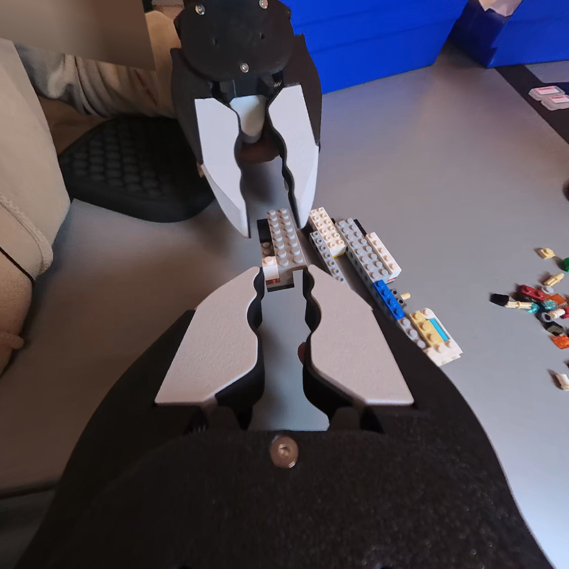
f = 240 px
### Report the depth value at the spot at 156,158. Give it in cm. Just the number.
24.8

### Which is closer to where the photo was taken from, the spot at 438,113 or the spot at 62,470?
spot at 62,470

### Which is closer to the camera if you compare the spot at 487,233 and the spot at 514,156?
spot at 487,233

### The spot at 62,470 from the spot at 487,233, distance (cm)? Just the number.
36.7

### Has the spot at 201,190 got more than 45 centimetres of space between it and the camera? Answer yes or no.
no

